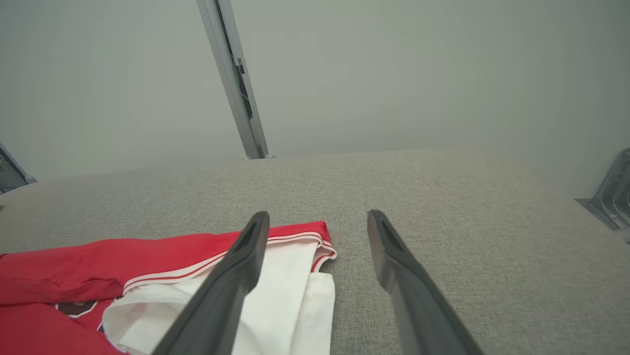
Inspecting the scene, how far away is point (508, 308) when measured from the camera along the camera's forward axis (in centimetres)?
16.8

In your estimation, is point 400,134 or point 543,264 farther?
point 400,134

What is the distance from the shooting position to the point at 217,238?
0.739 ft

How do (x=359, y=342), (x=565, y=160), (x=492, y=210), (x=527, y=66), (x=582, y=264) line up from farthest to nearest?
(x=565, y=160) → (x=527, y=66) → (x=492, y=210) → (x=582, y=264) → (x=359, y=342)

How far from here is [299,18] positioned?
0.517m

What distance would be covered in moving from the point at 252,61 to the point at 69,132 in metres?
0.676

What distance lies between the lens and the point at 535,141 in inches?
23.10

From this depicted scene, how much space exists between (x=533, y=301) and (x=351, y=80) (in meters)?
0.541

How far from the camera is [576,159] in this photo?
59.4cm

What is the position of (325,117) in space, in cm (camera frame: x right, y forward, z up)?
(2.7, 63.4, 20.6)

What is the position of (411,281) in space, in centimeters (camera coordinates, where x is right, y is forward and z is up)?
(2.8, 7.1, -2.5)

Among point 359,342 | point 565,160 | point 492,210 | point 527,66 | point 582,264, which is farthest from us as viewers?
point 565,160

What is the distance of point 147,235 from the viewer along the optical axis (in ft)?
0.865

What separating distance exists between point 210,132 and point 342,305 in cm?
66.0

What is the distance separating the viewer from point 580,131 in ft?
1.825

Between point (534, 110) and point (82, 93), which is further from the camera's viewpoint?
point (82, 93)

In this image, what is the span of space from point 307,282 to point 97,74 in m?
0.838

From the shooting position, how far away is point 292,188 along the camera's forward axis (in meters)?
0.316

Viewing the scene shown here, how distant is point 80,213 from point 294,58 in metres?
0.502

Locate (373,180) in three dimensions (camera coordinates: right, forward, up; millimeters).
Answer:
(76, 317, 22)

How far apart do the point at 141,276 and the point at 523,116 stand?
2.535ft

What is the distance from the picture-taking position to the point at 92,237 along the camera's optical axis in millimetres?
275

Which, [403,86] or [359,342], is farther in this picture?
[403,86]
